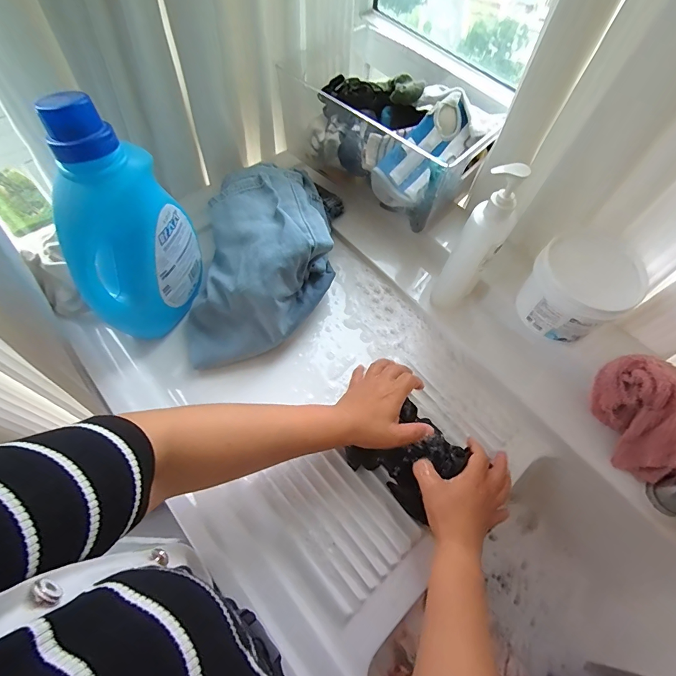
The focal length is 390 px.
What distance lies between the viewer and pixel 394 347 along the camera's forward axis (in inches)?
23.36

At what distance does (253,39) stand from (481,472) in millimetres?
678

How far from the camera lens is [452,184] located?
1.916 ft

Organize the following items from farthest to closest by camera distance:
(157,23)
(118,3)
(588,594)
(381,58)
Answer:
(381,58) > (588,594) > (157,23) > (118,3)

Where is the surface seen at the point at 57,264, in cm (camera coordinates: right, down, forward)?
(-40.1, -10.6, 55.2)

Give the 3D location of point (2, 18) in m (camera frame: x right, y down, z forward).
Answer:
(-0.367, -0.348, 0.421)

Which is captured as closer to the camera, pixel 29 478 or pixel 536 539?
pixel 29 478

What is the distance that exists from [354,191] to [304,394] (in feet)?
1.24

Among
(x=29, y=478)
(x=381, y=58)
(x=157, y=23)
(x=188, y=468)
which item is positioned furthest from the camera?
(x=381, y=58)

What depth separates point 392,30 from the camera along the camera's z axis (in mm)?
835

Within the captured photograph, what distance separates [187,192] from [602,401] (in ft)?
2.43

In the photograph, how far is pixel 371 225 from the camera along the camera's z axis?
71.7 cm

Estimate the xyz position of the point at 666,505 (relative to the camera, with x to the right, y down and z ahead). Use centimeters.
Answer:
(41.5, 21.2, 48.7)

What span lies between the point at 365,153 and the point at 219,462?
1.675 feet

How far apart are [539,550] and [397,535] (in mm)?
315

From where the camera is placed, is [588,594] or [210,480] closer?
[210,480]

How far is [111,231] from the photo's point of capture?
17.04 inches

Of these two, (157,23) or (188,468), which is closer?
(188,468)

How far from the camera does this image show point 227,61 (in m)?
0.58

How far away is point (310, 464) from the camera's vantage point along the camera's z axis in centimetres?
48.9

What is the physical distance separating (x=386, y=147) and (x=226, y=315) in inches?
14.49

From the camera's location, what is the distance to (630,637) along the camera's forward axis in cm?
54.4

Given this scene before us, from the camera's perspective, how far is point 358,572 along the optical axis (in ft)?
1.45
